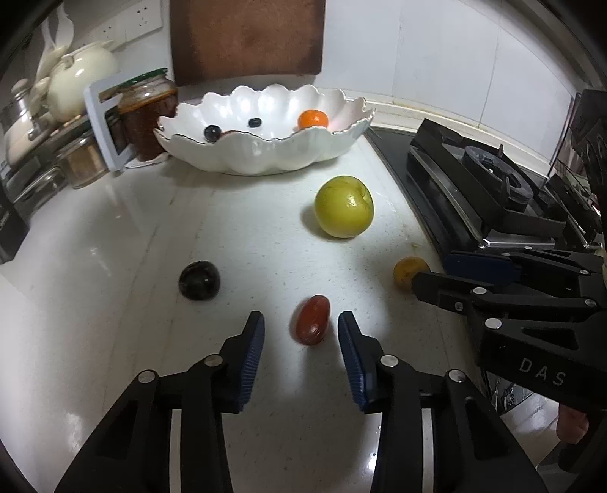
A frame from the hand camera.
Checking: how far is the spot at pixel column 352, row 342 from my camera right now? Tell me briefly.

90 mm, roughly.

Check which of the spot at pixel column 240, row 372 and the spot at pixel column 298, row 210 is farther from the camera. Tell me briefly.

The spot at pixel column 298, row 210, by depth.

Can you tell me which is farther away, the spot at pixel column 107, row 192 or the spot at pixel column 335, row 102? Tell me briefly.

Farther: the spot at pixel column 335, row 102

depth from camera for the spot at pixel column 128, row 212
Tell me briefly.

Depth: 217 mm.

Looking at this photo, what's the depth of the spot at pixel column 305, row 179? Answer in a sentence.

It's about 246 mm away.

